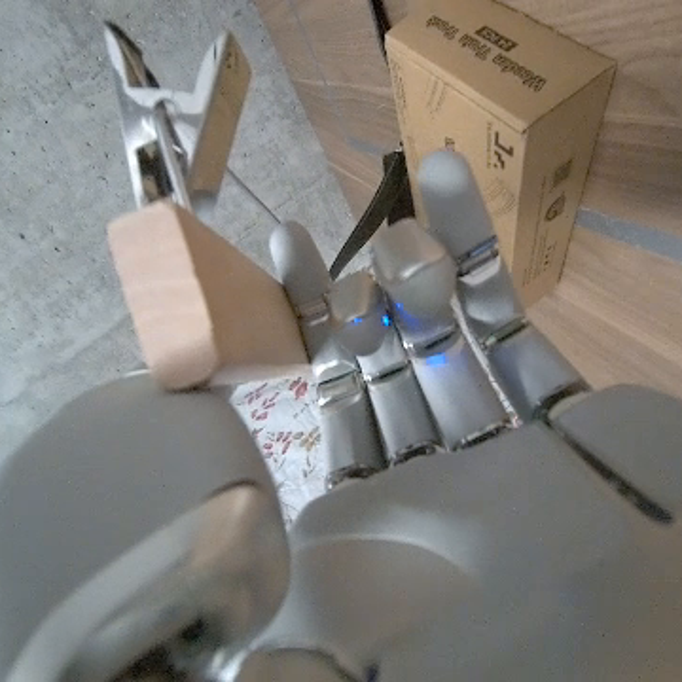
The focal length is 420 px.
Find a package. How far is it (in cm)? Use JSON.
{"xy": [501, 86], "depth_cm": 25.0}
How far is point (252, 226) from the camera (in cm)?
96.2
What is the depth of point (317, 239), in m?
1.036
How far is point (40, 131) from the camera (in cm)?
74.6
